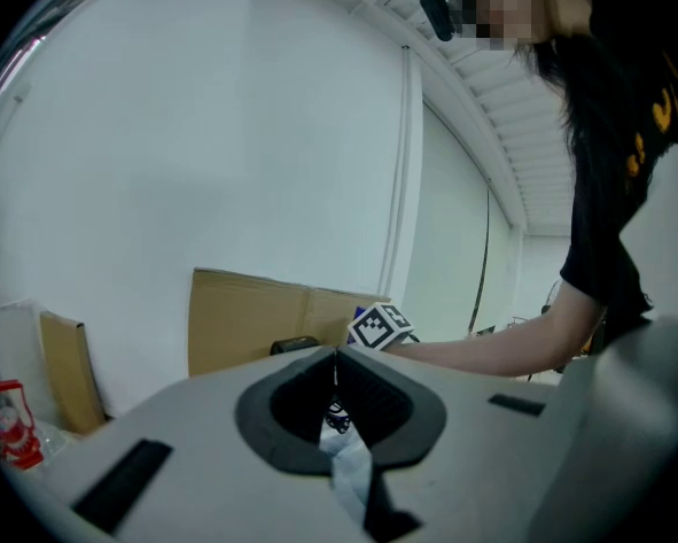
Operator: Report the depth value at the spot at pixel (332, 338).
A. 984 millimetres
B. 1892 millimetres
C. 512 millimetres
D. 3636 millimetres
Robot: C. 512 millimetres
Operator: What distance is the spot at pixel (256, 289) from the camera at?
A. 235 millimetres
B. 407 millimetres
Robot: B. 407 millimetres
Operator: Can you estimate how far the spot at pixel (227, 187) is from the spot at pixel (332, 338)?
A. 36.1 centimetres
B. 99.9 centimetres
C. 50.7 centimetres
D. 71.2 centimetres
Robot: C. 50.7 centimetres
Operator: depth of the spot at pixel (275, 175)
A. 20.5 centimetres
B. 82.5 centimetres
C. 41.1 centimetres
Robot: C. 41.1 centimetres
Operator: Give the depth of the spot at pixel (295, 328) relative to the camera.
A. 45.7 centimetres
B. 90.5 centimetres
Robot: A. 45.7 centimetres
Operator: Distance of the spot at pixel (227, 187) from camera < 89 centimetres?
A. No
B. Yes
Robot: B. Yes
